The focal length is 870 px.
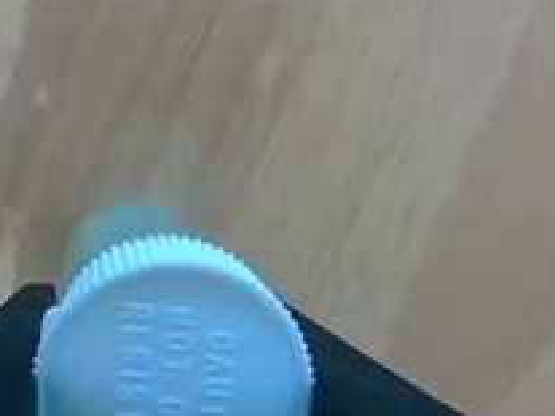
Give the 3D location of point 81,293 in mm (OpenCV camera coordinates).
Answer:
(-17, 7, 73)

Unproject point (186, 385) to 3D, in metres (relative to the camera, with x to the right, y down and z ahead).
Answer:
(-0.008, 0.015, 0.075)

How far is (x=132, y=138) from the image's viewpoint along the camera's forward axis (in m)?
0.140

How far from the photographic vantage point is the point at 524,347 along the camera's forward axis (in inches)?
6.18

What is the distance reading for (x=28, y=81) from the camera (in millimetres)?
135

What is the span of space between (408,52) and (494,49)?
0.043 feet

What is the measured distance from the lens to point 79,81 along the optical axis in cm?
13.7

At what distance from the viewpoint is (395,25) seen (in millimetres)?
143

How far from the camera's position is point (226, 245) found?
0.478 feet

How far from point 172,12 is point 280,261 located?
4.4cm

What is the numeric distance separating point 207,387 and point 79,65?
0.076m

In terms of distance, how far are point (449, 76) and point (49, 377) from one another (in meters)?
0.092

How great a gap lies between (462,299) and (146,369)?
0.089 metres

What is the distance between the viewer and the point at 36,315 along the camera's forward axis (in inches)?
3.60

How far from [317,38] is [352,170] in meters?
0.022

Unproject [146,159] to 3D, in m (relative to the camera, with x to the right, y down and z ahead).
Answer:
(-0.022, -0.008, 0.141)

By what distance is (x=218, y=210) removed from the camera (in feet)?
0.474

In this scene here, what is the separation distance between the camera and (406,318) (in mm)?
153
